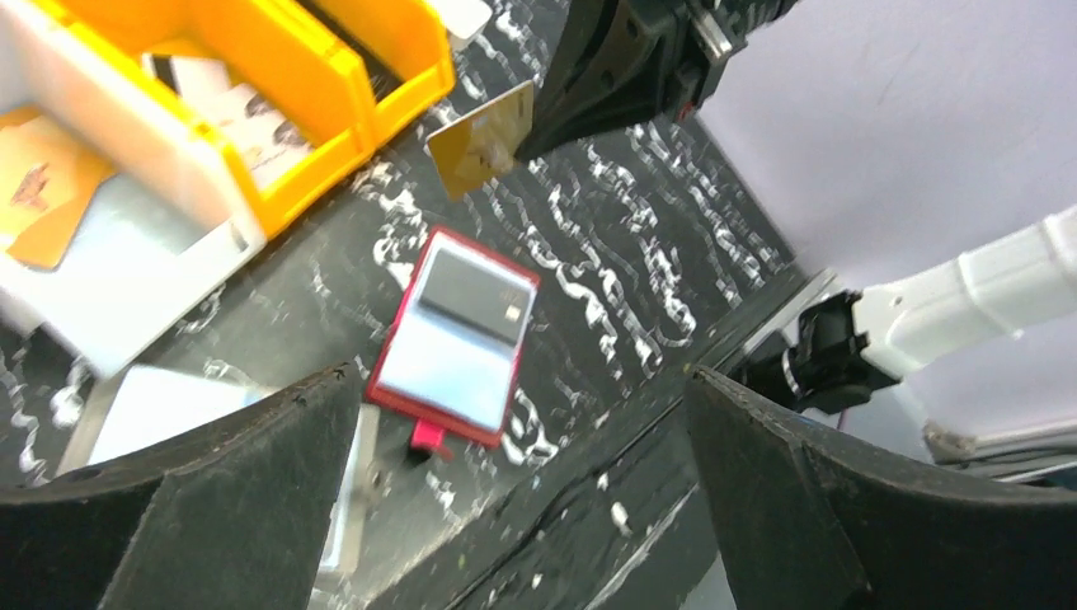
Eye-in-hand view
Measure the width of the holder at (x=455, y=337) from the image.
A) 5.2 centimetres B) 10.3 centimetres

B)

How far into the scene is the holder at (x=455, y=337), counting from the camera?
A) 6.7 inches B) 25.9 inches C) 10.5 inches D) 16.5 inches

D)

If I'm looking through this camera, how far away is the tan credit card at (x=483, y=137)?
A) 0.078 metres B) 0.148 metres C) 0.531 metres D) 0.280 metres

D)

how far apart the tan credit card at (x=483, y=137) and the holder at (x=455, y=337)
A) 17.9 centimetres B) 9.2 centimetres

A)

